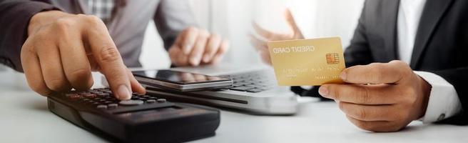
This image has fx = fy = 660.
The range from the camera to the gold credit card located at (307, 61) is 76.5 centimetres.
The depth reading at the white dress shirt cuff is 83.3 centimetres.
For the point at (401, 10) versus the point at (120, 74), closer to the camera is the point at (120, 74).
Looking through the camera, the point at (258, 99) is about 84.9 centimetres away.
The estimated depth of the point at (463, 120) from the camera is 82.3 centimetres.
